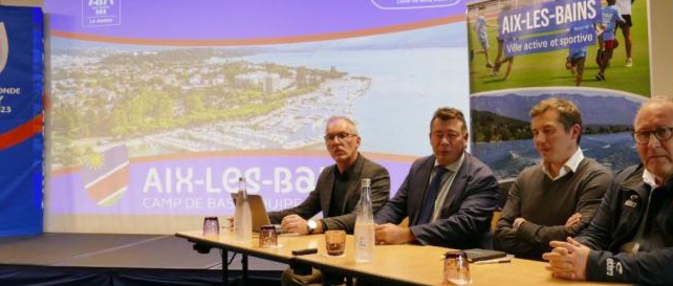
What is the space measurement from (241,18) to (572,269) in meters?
4.60

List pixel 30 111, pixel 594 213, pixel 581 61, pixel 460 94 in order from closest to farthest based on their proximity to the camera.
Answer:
pixel 594 213, pixel 581 61, pixel 460 94, pixel 30 111

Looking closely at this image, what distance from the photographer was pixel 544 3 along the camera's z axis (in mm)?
3615

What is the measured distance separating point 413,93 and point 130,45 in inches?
100

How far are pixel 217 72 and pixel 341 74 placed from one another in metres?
1.09

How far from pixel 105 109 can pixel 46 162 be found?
764 mm

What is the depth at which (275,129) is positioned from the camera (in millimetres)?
5863

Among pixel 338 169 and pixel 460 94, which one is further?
pixel 460 94

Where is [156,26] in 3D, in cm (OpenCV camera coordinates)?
(-155, -100, 618)

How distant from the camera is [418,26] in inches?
216

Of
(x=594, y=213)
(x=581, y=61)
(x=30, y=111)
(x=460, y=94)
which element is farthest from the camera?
(x=30, y=111)

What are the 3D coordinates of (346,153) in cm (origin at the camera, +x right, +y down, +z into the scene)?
(5, 5, 349)

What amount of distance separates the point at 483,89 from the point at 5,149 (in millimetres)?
4359

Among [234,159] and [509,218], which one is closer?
[509,218]

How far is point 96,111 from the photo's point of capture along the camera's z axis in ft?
20.9

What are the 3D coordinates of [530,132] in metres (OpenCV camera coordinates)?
(1.04, -0.06, 3.71)

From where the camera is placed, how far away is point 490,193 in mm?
2890

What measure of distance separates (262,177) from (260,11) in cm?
139

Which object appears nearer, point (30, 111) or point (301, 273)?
point (301, 273)

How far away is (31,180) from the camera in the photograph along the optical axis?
6.39 m

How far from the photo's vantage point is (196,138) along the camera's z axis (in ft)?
19.9

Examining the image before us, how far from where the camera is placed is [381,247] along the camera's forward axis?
8.75 feet

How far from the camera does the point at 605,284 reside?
176 cm
